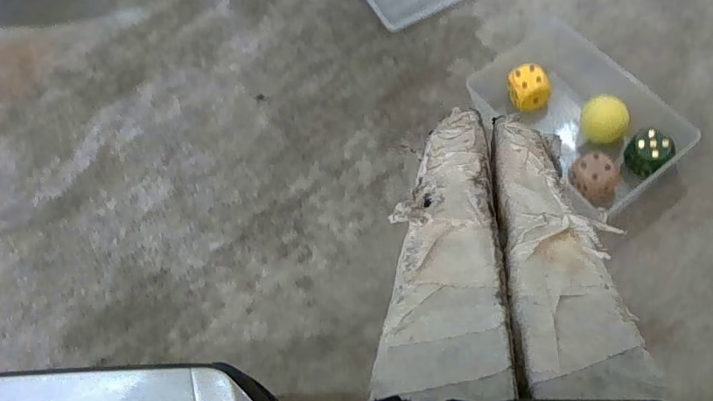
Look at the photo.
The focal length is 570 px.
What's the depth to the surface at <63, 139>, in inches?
38.5
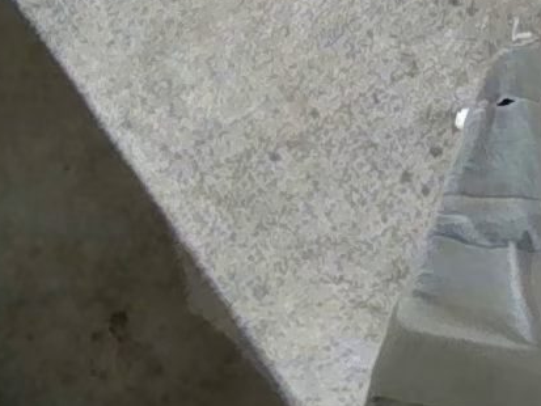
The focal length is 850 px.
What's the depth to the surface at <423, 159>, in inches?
20.4
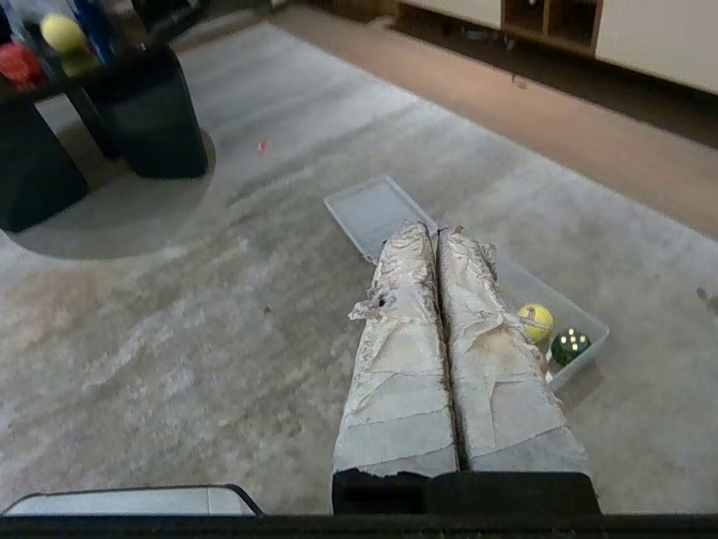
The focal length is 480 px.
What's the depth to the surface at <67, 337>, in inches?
41.7
